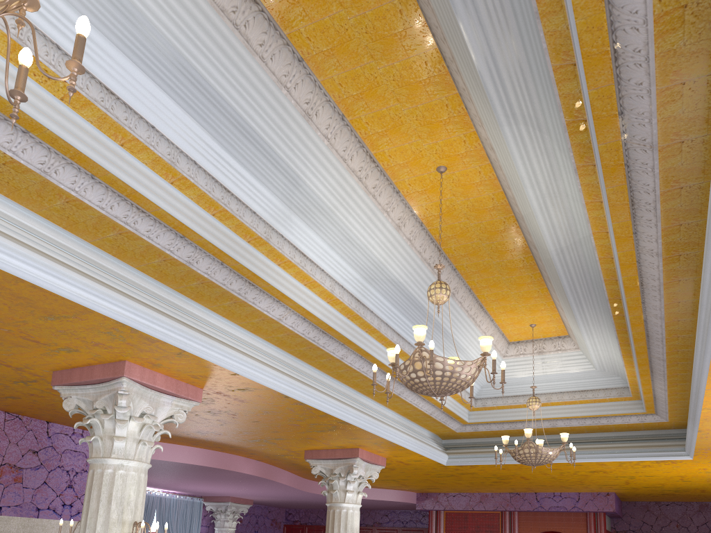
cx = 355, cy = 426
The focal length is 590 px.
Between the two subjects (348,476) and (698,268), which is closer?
(698,268)

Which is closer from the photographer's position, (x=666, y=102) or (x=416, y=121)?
(x=666, y=102)

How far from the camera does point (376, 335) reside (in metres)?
7.00

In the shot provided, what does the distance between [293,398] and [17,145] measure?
3.66 metres

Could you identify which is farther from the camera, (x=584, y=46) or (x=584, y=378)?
(x=584, y=378)

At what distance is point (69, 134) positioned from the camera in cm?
353

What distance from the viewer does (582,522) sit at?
1451 cm

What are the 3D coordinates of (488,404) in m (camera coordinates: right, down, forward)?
(2.26, -0.36, 10.13)

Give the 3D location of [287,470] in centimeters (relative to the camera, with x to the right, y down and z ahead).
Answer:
(-147, 95, 1282)

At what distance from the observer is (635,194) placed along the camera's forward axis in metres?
3.72

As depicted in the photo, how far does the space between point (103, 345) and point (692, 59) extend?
4559 mm

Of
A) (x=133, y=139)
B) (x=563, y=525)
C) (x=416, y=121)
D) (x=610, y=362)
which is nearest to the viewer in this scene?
(x=133, y=139)

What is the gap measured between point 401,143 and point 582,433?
6.95 m

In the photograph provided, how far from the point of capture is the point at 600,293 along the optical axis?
6227 mm

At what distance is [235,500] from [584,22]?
1543cm

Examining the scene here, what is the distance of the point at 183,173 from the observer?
414cm

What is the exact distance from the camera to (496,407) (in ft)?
33.2

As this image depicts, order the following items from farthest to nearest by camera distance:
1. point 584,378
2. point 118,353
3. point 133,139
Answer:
point 584,378, point 118,353, point 133,139

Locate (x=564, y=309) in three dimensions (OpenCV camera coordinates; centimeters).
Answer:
(262, -146, 747)

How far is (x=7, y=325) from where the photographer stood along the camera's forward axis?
15.6ft

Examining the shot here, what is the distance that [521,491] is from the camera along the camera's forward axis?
14789mm

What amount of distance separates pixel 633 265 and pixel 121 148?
3.82 m

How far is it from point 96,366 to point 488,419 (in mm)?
6599
